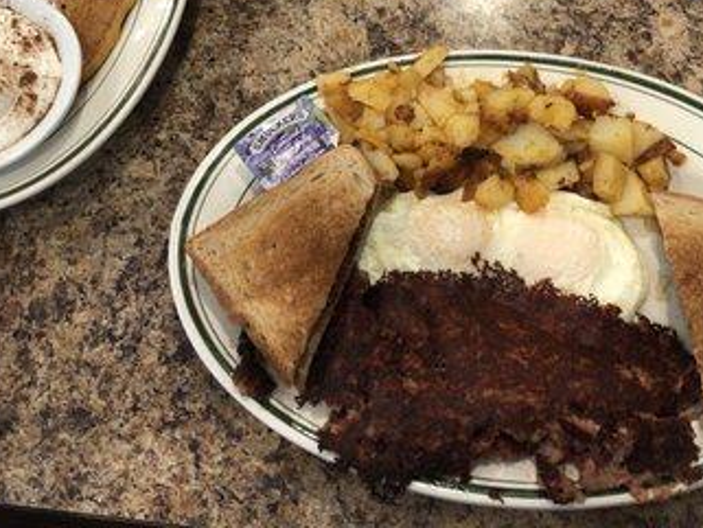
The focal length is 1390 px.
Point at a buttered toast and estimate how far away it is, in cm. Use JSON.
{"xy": [290, 257], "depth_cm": 61.4}
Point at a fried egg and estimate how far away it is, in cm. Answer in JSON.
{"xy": [511, 244], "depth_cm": 62.7}
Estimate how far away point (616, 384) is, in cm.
58.2
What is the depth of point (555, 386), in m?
0.581
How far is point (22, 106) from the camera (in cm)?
68.3
